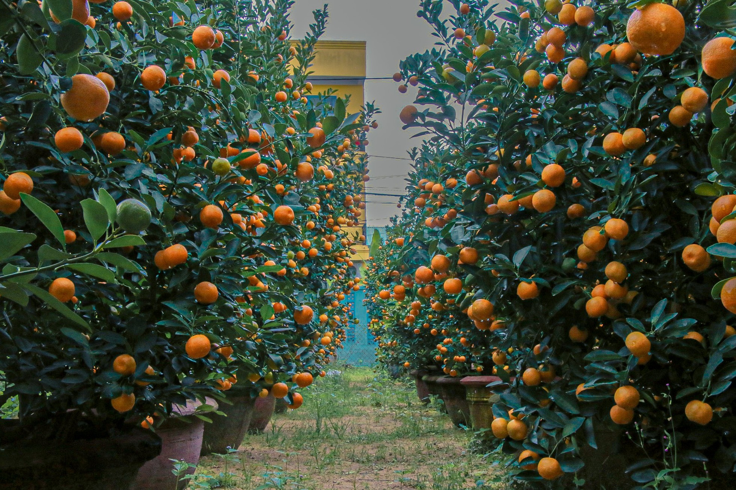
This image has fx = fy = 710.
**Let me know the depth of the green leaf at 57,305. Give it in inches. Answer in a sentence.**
The green leaf at 57,305 sits about 21.4in away.

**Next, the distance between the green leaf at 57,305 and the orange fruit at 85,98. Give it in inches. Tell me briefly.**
Estimated: 7.0in.

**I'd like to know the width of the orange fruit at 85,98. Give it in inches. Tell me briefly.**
Roughly 1.5in.

